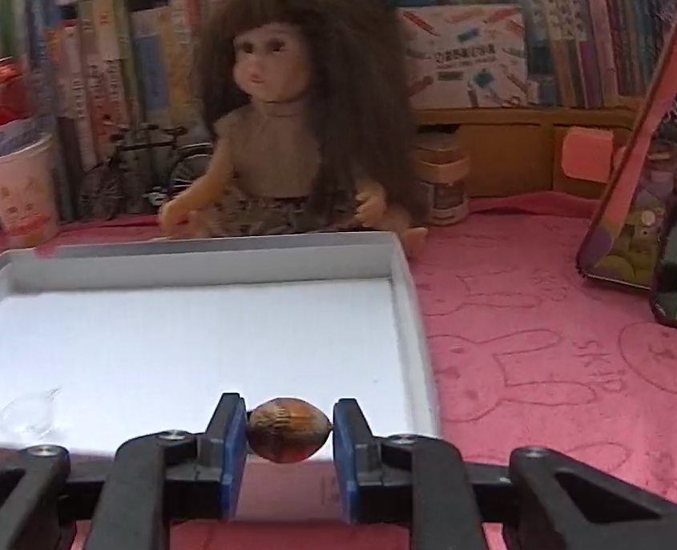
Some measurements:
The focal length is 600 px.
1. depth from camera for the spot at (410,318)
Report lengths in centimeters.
31.1 cm.
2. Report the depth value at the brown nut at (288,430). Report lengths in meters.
0.126 m.
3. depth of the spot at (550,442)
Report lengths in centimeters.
25.6 cm.
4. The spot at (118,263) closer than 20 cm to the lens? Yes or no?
No.
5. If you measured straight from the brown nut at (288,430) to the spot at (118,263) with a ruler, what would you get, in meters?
0.331 m.
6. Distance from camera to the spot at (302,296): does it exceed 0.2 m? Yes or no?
Yes.
